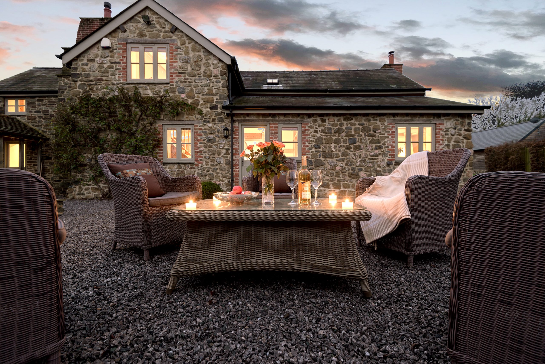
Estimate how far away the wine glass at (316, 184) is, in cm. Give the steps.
Opposite edges: (316, 169), (316, 205)
Physical size: about 29.0 cm
Size in the image = 205 - 169 = 36 px
Focal length: about 240 px
Distance from the camera = focal length * physical size / size in the image = 240 * 29.0 / 36 = 193.3 cm
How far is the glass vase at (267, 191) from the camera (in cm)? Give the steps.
Opposite edges: (265, 175), (265, 205)
Physical size: about 24.9 cm
Size in the image = 205 - 175 = 30 px
Distance from the camera = focal length * physical size / size in the image = 240 * 24.9 / 30 = 199.2 cm
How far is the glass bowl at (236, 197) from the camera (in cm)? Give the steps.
Opposite edges: (213, 194), (258, 194)
Physical size: about 36.5 cm
Size in the image = 258 - 213 = 45 px
Distance from the camera = focal length * physical size / size in the image = 240 * 36.5 / 45 = 194.7 cm
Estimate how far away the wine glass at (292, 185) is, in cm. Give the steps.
Opposite edges: (292, 170), (292, 205)
Physical size: about 28.8 cm
Size in the image = 205 - 170 = 35 px
Distance from the camera = focal length * physical size / size in the image = 240 * 28.8 / 35 = 197.5 cm
